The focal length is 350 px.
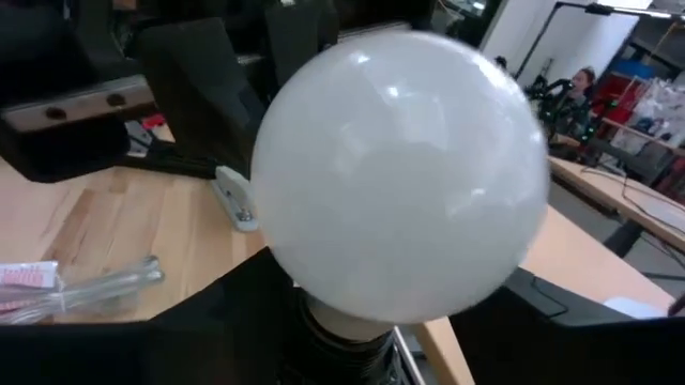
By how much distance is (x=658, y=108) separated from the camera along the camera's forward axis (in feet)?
13.57

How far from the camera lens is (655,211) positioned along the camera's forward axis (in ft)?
4.03

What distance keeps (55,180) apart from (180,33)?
84 mm

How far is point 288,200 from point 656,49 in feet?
19.54

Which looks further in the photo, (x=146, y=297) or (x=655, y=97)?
(x=655, y=97)

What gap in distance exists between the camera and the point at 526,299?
66 mm

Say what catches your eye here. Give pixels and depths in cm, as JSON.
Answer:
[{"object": "bulb", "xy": [398, 170], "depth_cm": 5.8}]

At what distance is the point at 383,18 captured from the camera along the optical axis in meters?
0.17

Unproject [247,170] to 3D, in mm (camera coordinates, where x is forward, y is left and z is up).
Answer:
(127, 34, 7)

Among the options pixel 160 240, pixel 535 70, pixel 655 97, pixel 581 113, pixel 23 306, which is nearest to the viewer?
pixel 23 306

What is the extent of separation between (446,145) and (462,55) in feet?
0.06

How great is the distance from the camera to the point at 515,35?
4281mm

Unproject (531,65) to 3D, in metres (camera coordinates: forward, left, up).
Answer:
(3.701, -2.042, 1.326)

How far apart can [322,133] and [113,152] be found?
5.18 inches

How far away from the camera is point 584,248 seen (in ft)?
2.77

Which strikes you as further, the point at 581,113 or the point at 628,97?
the point at 628,97

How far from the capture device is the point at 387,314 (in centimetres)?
6.6

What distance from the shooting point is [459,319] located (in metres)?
0.09
